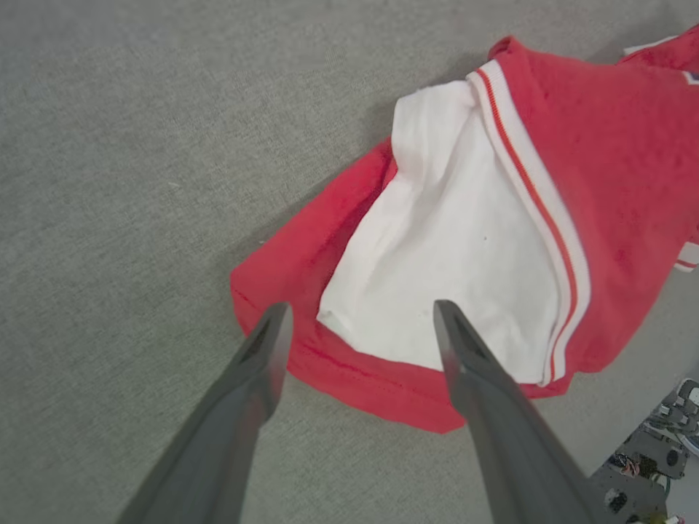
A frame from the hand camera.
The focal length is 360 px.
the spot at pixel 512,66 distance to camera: 0.16 meters
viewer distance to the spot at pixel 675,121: 0.15 meters
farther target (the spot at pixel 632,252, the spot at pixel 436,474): the spot at pixel 436,474
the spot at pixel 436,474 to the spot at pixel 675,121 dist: 0.21 meters
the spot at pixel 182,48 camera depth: 0.18 meters
